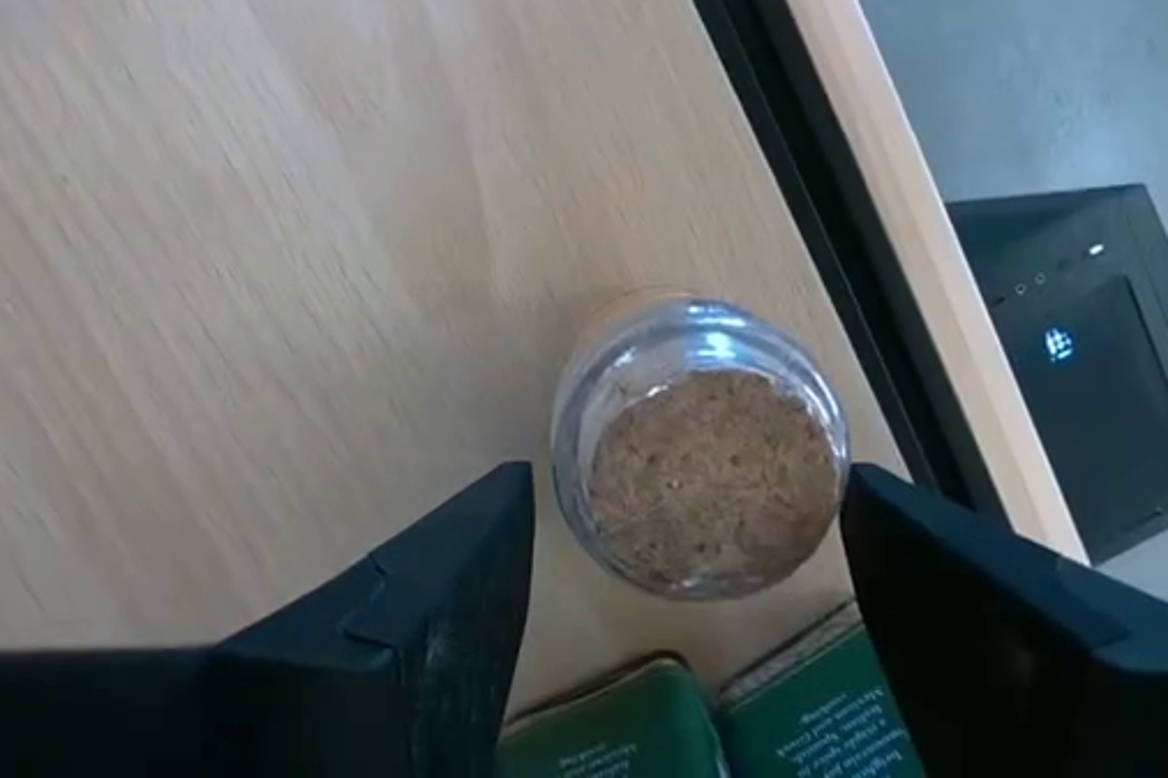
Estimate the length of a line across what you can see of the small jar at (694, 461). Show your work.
True size: about 3.9 cm
Edges: (661, 595), (733, 306)
Size in the image = sqrt((733 - 661)^2 + (595 - 306)^2) = 298 px
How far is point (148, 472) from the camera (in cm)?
14.4
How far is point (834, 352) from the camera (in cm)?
14.6
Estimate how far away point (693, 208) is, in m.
0.140
